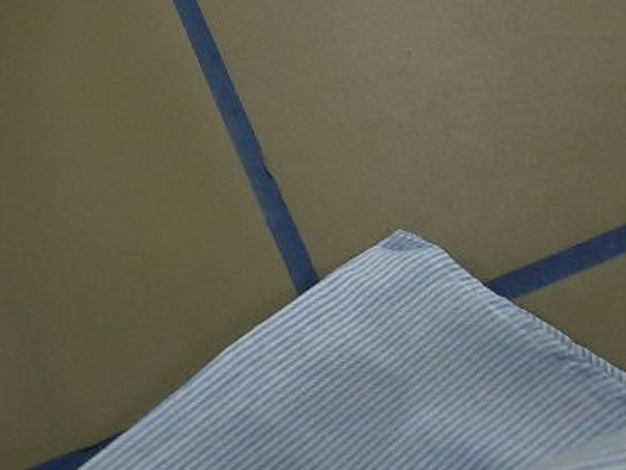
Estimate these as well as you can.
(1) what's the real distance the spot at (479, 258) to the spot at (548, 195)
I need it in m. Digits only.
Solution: 0.037
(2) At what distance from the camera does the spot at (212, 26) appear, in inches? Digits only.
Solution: 13.6
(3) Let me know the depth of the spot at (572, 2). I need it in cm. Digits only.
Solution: 32.9
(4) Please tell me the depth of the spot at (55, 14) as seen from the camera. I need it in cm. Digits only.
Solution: 35.8
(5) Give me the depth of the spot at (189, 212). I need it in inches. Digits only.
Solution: 12.3
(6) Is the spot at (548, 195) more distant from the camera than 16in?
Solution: no
